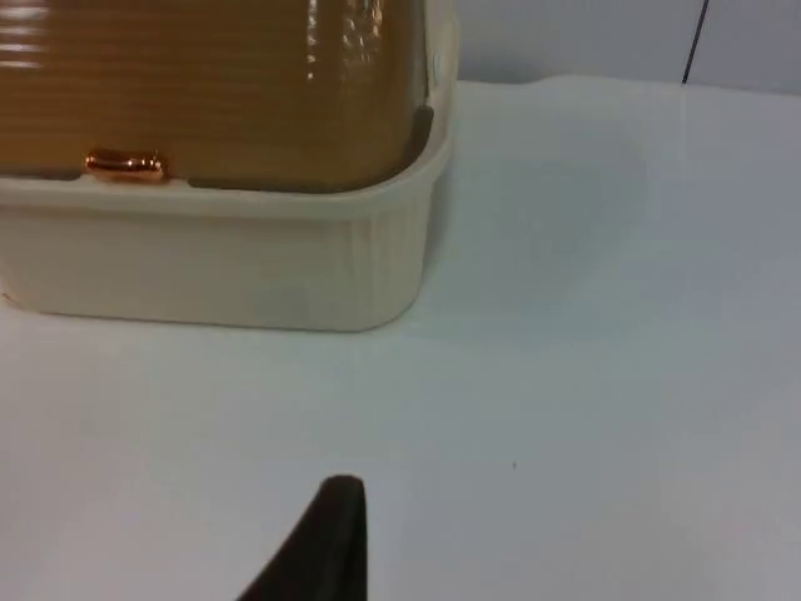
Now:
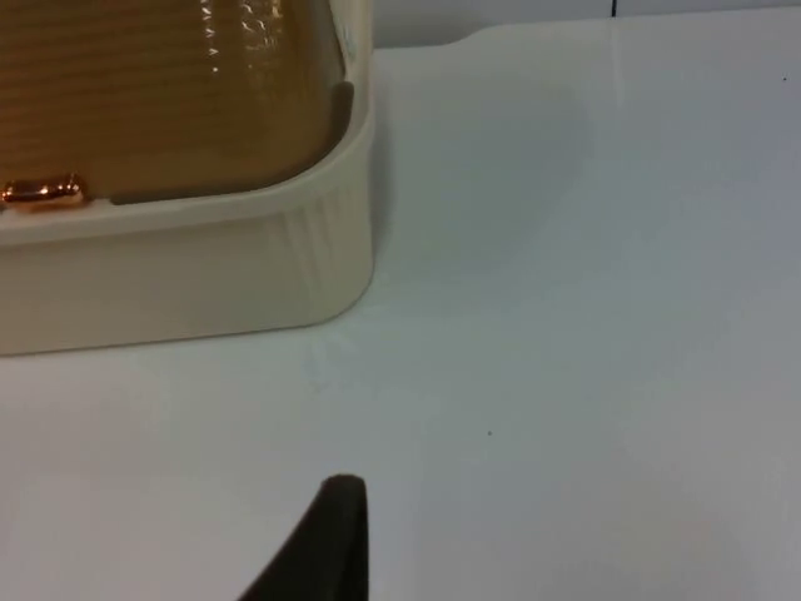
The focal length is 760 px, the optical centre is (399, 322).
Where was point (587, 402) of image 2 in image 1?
[611, 451]
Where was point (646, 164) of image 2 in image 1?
[700, 230]
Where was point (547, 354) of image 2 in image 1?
[578, 398]
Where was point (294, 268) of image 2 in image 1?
[348, 275]
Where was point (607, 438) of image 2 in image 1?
[627, 490]
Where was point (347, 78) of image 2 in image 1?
[429, 103]
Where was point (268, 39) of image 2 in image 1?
[364, 56]
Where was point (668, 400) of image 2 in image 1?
[692, 462]
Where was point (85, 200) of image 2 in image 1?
[164, 178]
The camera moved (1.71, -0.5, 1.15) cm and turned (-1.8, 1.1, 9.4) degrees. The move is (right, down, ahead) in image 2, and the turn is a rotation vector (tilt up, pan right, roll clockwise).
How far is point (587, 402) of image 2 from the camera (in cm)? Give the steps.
Match in image 1: (611, 451)
Lens distortion: small
Without the rotation = (611, 451) rotated by (1.8, -1.1, -9.4) degrees = (611, 391)
Shift in x = 611 - 587 = 24 px
Pixels from centre = 611 - 399 = 212 px
Depth = (focal length · move right - pixels from centre · move ahead) / shift = (760 · 1.71 - 212 · 1.15) / 24 = (1299.6 - 243.8) / 24 = 1055.8 / 24 = 44.0 cm
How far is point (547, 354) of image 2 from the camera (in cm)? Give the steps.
Match in image 1: (578, 398)
Lens distortion: small
Without the rotation = (578, 398) rotated by (1.8, -1.1, -9.4) degrees = (570, 345)
Shift in x = 570 - 547 = 23 px
Pixels from centre = 570 - 399 = 171 px
Depth = (focal length · move right - pixels from centre · move ahead) / shift = (760 · 1.71 - 171 · 1.15) / 23 = (1299.6 - 196.65) / 23 = 1102.95 / 23 = 48.0 cm
